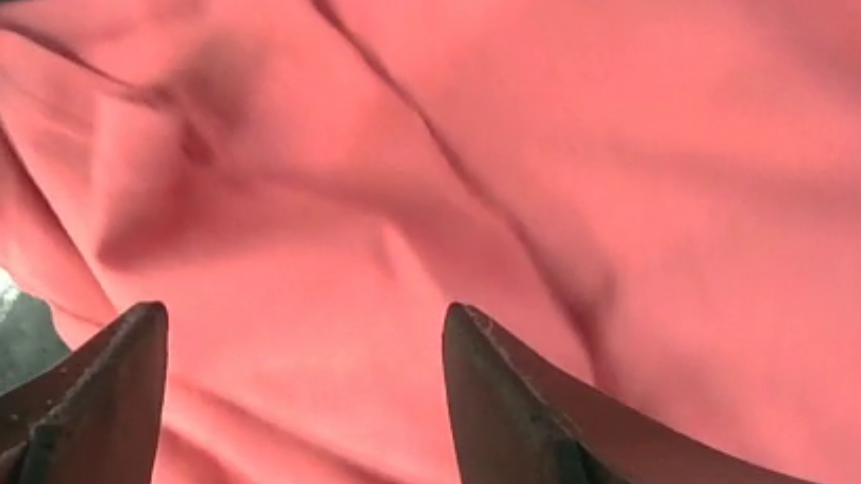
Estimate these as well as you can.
Tool tip moves 3.5 cm along its heading. Still short of the pink cloth at column 571, row 34 afterwards?
Yes.
Should you shift left or right to be lined up with the pink cloth at column 571, row 34? Reply in plain English.
Looks like right.
